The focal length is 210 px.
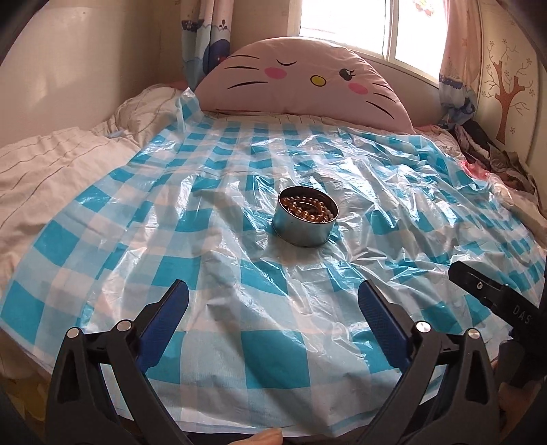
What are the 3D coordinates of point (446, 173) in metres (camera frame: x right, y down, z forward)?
(0.623, -0.176, 0.542)

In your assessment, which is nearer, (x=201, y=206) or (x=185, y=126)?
(x=201, y=206)

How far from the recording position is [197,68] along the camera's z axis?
0.748 metres

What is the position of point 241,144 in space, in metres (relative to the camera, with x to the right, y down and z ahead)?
(-0.097, -0.250, 0.635)

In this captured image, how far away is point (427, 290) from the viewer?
218mm

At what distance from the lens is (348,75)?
2.548 ft

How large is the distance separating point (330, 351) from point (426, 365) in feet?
0.450

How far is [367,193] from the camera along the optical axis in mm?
410

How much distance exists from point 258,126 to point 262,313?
77.1 cm

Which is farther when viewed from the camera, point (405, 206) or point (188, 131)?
point (188, 131)

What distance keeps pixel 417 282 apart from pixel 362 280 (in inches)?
3.41

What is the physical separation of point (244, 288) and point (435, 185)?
603mm

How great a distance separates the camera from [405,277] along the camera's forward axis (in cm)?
24.8

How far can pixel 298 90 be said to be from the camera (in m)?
0.817

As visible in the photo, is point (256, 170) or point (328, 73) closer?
point (256, 170)

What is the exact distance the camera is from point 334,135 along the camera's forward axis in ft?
2.507

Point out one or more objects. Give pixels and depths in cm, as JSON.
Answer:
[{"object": "blue-and-white checked plastic sheet", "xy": [212, 267], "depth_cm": 24.1}, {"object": "pink cat-face pillow", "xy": [301, 79], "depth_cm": 78.9}, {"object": "round metal tin", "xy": [304, 228], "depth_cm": 29.4}]

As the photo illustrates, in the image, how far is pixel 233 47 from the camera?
32.71 inches
